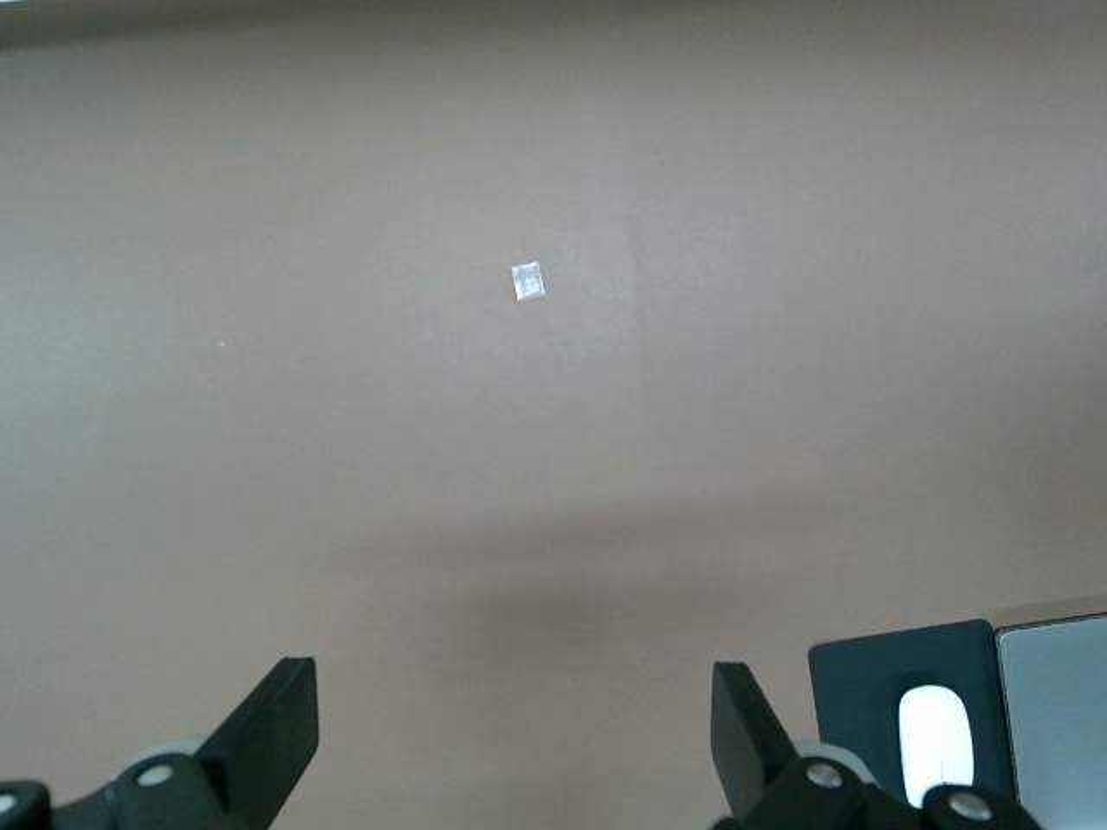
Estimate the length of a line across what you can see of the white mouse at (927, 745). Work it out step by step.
Real size: about 6.0 cm
Opposite edges: (902, 748), (971, 741)
Apparent size = sqrt((971 - 902)^2 + (748 - 741)^2) = 69 px
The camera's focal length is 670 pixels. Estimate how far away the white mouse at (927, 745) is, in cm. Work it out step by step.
Distance = focal length * real size / apparent size = 670 * 6.0 / 69 = 58.3 cm
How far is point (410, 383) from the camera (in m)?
0.594
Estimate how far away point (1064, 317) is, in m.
0.564
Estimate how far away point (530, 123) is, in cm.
57.2
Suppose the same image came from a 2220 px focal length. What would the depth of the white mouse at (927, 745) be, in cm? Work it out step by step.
Distance = focal length * real size / apparent size = 2220 * 6.0 / 69 = 193.0 cm
